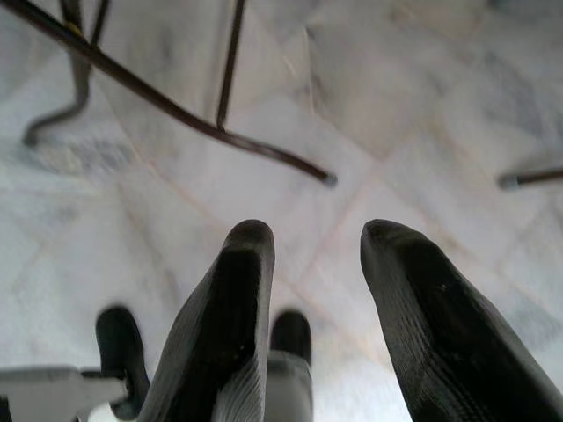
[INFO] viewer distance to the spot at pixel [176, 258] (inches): 27
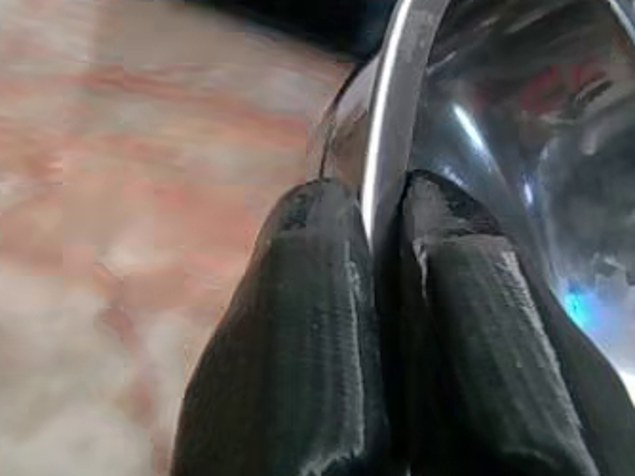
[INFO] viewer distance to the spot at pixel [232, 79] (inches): 36
